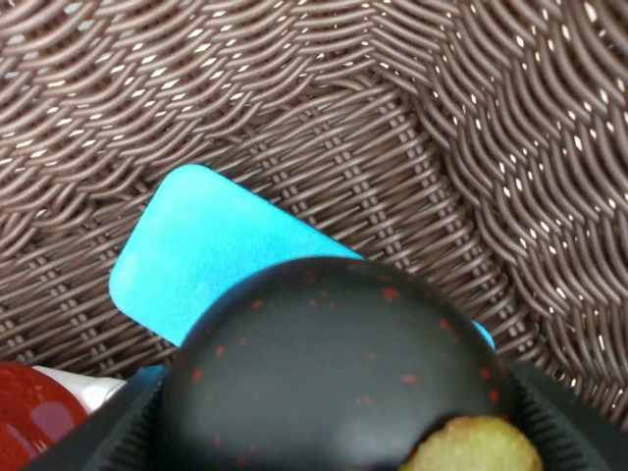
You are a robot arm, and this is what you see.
the blue eraser at (x=206, y=255) vs the dark mangosteen at (x=333, y=374) nearer ... the dark mangosteen
depth reading for the spot at pixel (x=101, y=19) ... 0.145 m
the blue eraser at (x=206, y=255)–the spot at pixel (x=70, y=175) distance ... 0.050 m
